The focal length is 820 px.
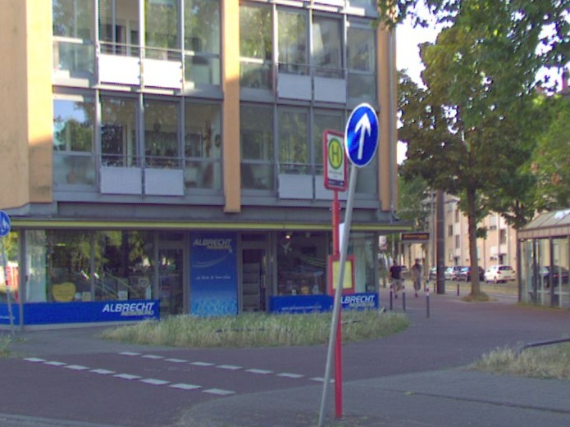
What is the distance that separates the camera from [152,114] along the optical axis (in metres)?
22.7

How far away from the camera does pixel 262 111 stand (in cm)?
2377

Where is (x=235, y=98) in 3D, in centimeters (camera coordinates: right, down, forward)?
(-135, -299, 2222)

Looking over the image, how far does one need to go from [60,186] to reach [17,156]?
1.43 m

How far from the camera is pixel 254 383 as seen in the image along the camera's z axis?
38.6ft

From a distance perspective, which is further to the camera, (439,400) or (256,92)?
(256,92)

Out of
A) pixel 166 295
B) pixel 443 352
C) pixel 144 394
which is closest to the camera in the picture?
pixel 144 394

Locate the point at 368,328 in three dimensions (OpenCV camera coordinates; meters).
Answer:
(1.97, 2.63, 19.26)

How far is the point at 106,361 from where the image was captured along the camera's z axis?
14.4 meters

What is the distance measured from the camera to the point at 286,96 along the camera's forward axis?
75.6 ft

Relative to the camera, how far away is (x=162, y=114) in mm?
22789

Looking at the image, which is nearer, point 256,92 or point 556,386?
point 556,386

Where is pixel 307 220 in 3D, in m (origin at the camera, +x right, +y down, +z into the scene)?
(0.62, 0.21, 23.39)

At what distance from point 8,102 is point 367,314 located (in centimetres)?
1088

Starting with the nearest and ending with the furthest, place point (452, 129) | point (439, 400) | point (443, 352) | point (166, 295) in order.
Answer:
point (439, 400)
point (443, 352)
point (166, 295)
point (452, 129)

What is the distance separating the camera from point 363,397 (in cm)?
1046

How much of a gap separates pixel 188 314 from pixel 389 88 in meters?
8.79

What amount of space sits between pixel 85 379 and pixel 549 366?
711cm

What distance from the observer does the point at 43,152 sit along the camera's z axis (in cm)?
1967

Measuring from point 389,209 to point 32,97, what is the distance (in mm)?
10642

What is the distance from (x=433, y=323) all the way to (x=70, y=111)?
36.5 ft

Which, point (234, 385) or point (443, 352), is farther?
point (443, 352)

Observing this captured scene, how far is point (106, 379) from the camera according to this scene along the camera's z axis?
12.4m
